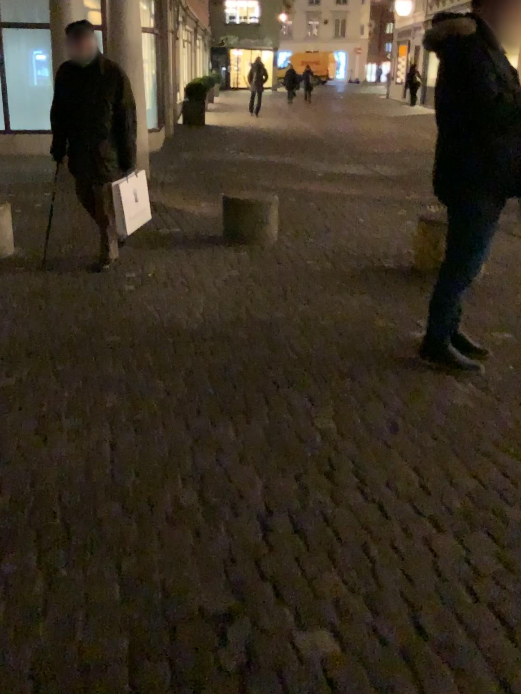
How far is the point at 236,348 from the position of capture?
3.65m

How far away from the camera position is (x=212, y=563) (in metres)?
2.04

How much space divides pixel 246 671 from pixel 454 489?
1.07 meters

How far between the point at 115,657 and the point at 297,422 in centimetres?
134

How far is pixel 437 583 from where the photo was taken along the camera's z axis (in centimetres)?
198

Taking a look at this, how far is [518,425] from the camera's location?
288 centimetres

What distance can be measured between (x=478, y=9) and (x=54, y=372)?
251cm

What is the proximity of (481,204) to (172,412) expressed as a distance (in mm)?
1637

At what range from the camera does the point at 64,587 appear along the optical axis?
6.33 ft

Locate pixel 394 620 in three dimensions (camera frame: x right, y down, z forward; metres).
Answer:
(0.34, 0.69, 1.84)

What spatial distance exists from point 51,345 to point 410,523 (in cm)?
217

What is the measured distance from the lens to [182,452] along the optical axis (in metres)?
2.63

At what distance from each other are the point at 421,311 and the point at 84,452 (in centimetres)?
245

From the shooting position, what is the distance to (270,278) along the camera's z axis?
495cm

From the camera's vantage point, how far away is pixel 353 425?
9.39ft

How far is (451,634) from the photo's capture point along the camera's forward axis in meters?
1.80

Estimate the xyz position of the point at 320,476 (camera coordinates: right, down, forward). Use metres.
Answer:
(0.21, 0.45, 2.49)

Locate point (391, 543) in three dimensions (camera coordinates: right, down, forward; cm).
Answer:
(39, 58, 215)
